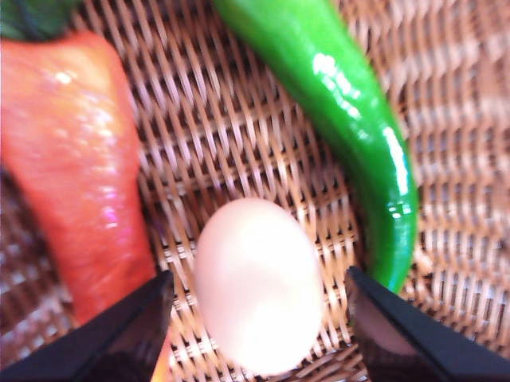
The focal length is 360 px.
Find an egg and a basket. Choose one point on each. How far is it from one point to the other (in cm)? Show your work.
Egg: at (259, 286), depth ~ 11.5 cm
Basket: at (225, 137), depth ~ 14.1 cm
Gap in the image plane ~ 5.3 cm
Depth gap = 14.1 - 11.5 = 2.6 cm
Total distance = sqrt(gap in the image plane**2 + depth gap**2) = sqrt(5.3**2 + 2.6**2) = 5.9 cm
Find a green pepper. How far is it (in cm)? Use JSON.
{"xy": [300, 36], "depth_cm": 10.9}
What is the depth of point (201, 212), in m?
0.144
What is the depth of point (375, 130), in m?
0.123
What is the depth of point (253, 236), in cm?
11.9
